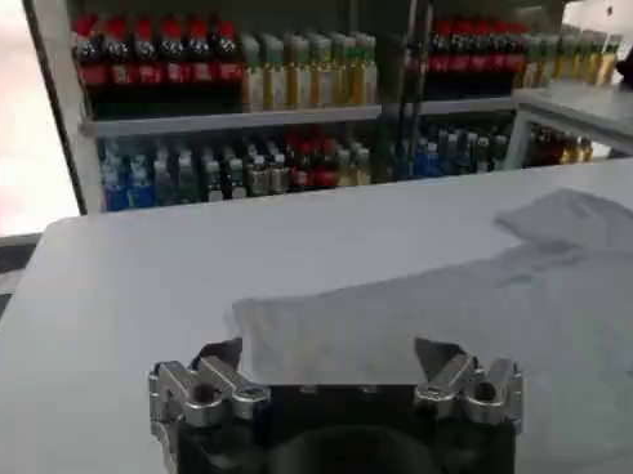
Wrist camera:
- Find the distance between the grey T-shirt at (498,290) and pixel (221,156).
- Between the grey T-shirt at (498,290) and pixel (221,156), the distance is 111.8 centimetres.
- If you measured straight from pixel (442,263) to pixel (89,201) with a ruler, what would you get?
- The distance of pixel (442,263) from pixel (89,201) is about 106.0 centimetres.
- Between pixel (338,303) and pixel (442,263), which is further from where the shot was taken?
- Between pixel (442,263) and pixel (338,303), the greater distance from the camera belongs to pixel (442,263).
- From this vantage point, how far off is the grey T-shirt at (498,290)?
- As far as I can tell, the grey T-shirt at (498,290) is 41.2 centimetres from the camera.
